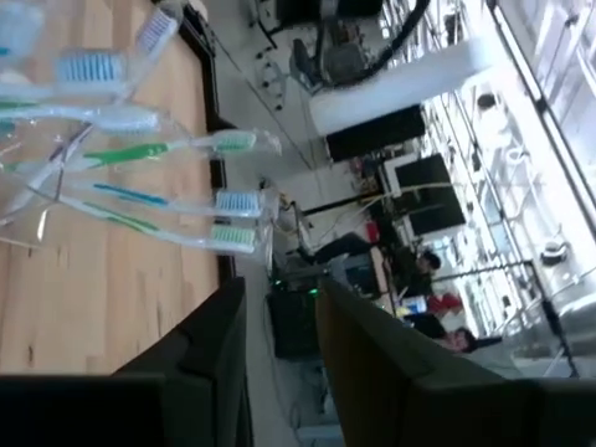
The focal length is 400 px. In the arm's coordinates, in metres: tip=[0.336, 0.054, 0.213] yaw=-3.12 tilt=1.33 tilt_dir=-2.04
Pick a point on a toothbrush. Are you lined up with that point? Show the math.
Toothbrush: at (234, 240)
Where the gripper would land if lowered vertically: left of the picture
Gap right in the picture: about 0.093 m
Gap up in the picture: about 0.101 m
Picture right, in the arm's axes = (cos(yaw), sin(yaw)) = (cos(-3.12), sin(-3.12)) = (-1.000, -0.022)
Picture up, in the arm's axes = (-sin(yaw), cos(yaw)) = (0.022, -1.000)
Move = gap right * picture right + gap up * picture up = 0.093 * (-1.000, -0.022) + 0.101 * (0.022, -1.000) = (-0.091, -0.103) m
Goal = tip + move = (0.336, 0.054) + (-0.091, -0.103) = (0.245, -0.049) m
Distance to move = sqrt((-0.091)^2 + (-0.103)^2) = 0.137 m
Lined up (within 0.02 m)? 0.137 >= 0.02, so no
